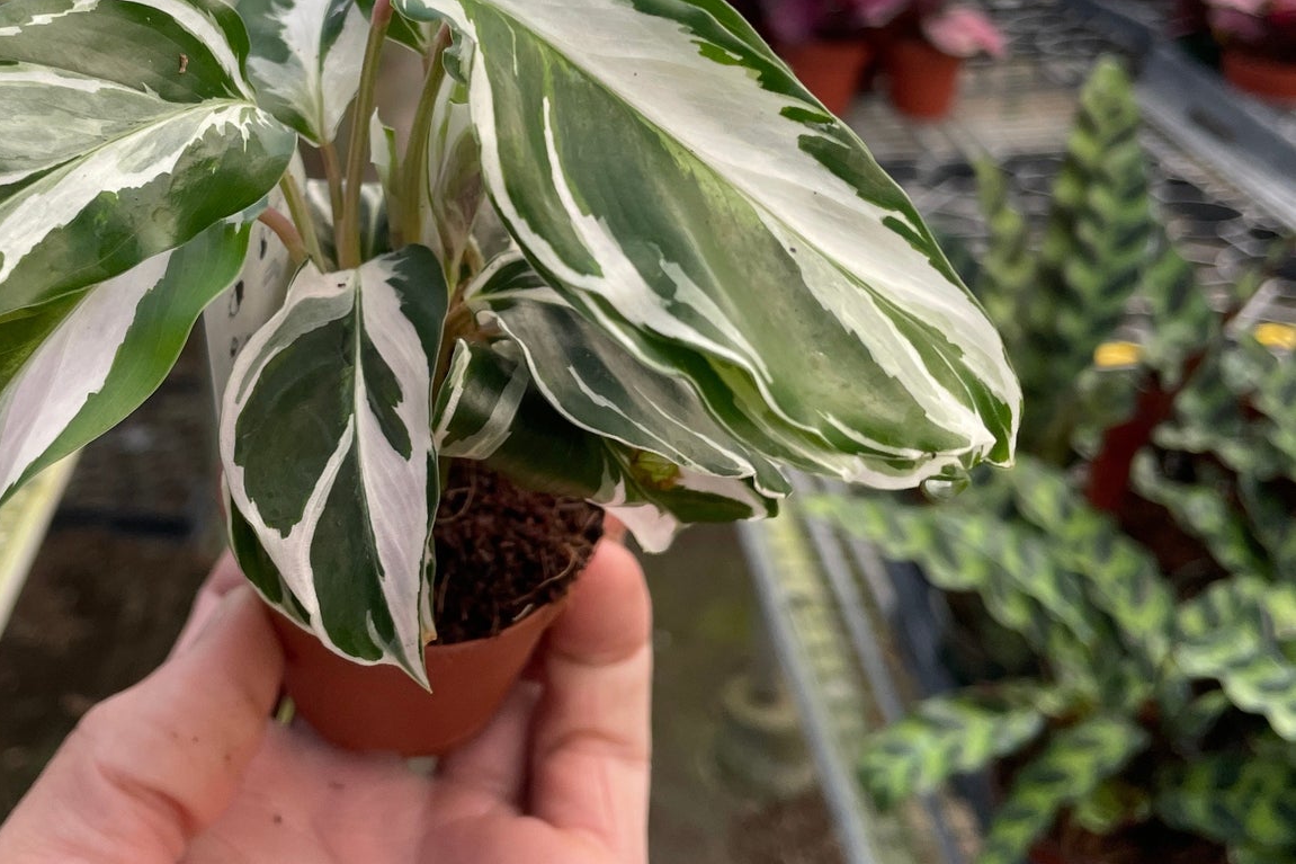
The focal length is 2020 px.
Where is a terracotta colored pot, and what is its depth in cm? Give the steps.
Position in the image: (399, 696)
Edges: (294, 701), (520, 675)
Size in pixels = √((520 − 294)² + (701 − 675)²) = 227 px
Actual size ≈ 4.3 cm
Distance from the camera = focal length × actual size ÷ size in pixels = 2020 × 4.3 ÷ 227 = 38.3 cm
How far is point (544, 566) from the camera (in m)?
0.37
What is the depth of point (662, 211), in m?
0.26
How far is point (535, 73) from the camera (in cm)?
26.6
